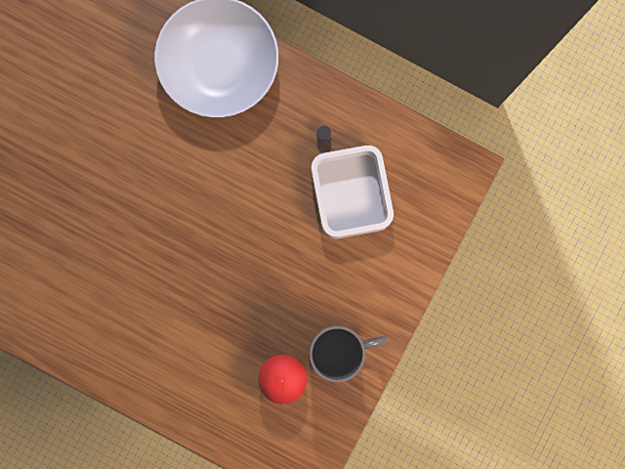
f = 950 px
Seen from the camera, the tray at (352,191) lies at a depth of 137 cm.
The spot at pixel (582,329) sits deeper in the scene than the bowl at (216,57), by 63 cm.
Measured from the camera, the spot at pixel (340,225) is 136 cm away.
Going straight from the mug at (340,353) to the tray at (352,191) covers 23 cm.
